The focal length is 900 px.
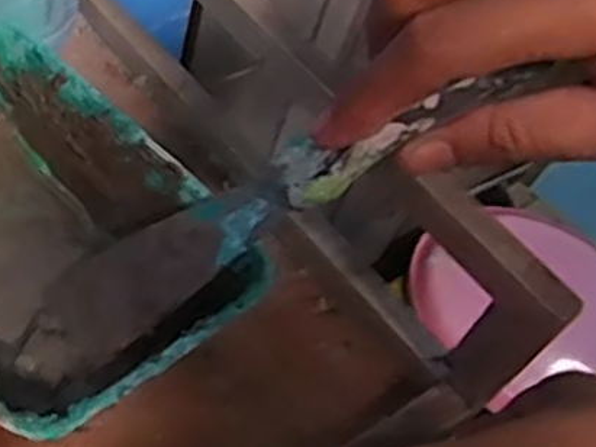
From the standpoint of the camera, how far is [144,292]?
30.6 centimetres

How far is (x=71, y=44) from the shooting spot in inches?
16.65

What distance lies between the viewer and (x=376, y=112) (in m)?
0.274

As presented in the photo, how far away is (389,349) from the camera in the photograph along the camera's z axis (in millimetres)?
356

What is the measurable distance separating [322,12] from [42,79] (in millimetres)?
447

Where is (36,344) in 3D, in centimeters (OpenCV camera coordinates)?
(-9.2, 4.3, 30.4)

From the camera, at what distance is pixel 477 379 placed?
33.7 centimetres

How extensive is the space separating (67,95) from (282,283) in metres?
0.116

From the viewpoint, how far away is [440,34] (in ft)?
0.846

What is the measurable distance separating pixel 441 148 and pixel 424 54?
0.137 ft

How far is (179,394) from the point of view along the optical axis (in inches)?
12.78

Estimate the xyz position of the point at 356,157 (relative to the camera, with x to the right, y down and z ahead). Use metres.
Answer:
(0.016, -0.020, 0.293)

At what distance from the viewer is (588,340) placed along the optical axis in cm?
136.0

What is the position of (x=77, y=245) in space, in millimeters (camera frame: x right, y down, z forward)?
(-86, 9, 343)

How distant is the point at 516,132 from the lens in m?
0.287

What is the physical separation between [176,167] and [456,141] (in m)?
0.098
